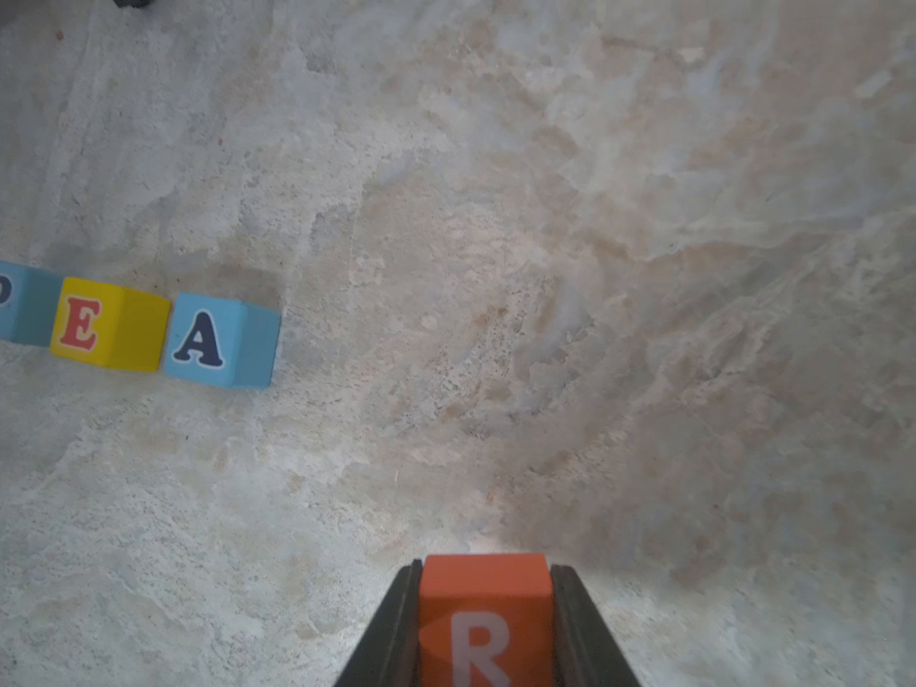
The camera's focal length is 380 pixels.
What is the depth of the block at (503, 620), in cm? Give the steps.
Physical size: about 2.6 cm
Edge pixels: (419, 620), (552, 620)
Size in pixels = 552 - 419 = 133 px
Depth = focal length * physical size / size in pixels = 380 * 2.6 / 133 = 7.4 cm
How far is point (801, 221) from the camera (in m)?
0.12
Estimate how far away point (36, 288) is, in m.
0.16
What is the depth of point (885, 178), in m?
0.12
